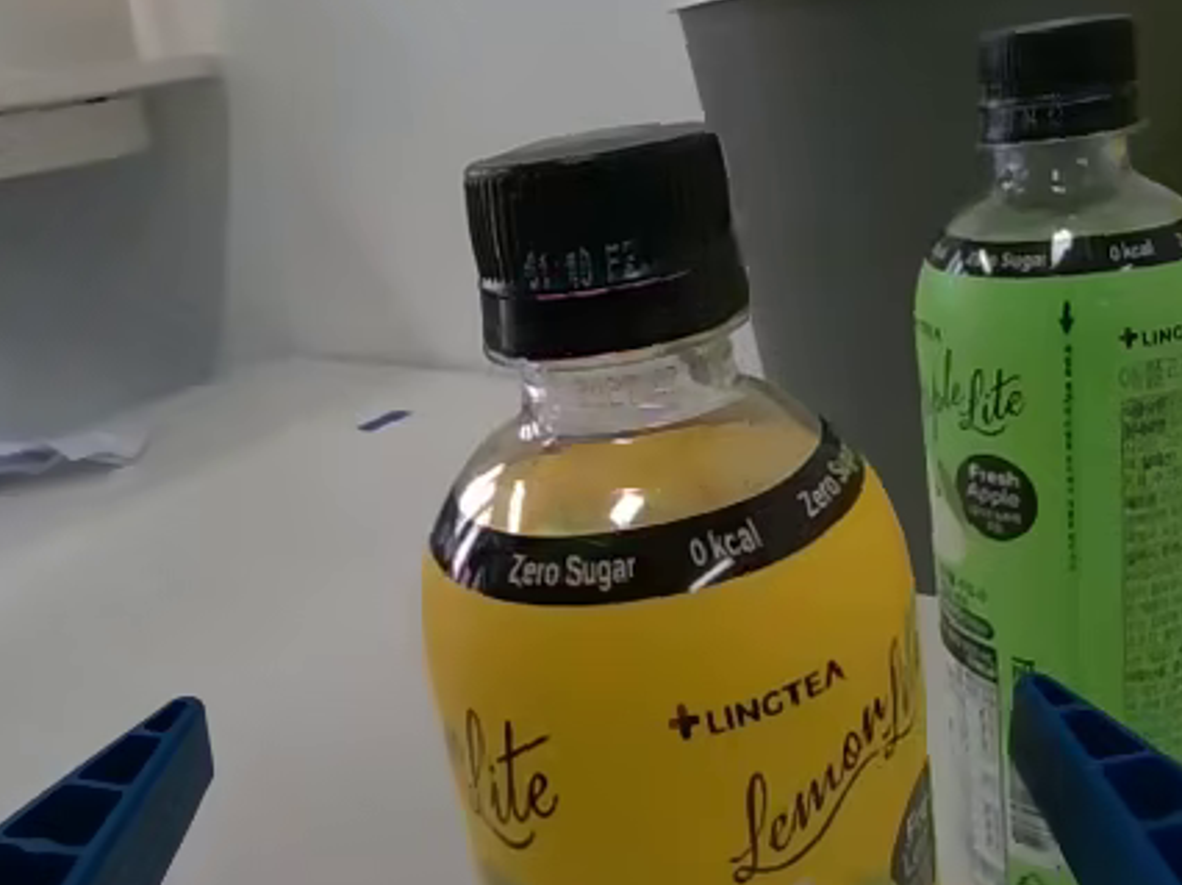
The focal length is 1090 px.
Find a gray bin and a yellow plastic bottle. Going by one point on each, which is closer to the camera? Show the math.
Gray bin: pixel (867, 206), depth ≈ 37.0 cm
Yellow plastic bottle: pixel (695, 761), depth ≈ 11.3 cm
Depths: 11.3 < 37.0
Closer: yellow plastic bottle
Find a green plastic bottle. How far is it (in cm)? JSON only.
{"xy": [1077, 470], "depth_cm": 21.3}
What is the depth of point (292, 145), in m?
0.848
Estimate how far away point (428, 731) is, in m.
0.384
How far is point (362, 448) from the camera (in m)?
0.689
